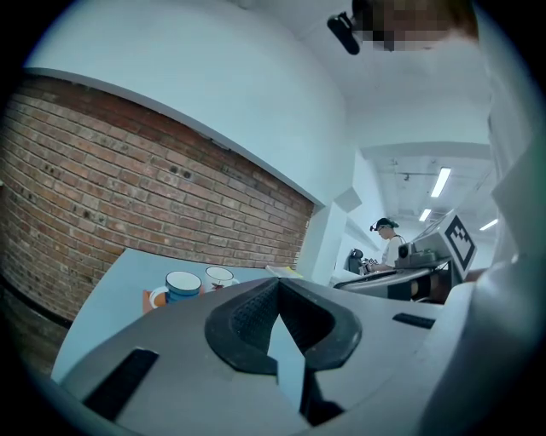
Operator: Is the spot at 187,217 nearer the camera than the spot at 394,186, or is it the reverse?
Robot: The spot at 187,217
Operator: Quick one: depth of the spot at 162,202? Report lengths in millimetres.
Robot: 500 mm
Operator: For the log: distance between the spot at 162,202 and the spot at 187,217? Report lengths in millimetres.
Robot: 144 mm
